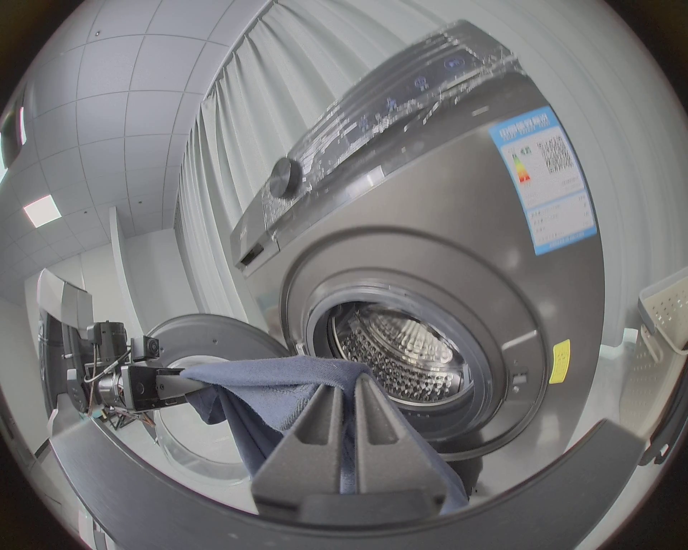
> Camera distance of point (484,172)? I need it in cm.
About 11.9 cm.
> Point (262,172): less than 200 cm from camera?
Yep
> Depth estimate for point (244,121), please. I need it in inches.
40.0 in or so.
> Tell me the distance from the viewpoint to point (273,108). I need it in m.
I'd say 0.863 m.
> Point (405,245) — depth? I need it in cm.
Somewhere near 18.9 cm.
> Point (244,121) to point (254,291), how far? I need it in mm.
Around 1392 mm.
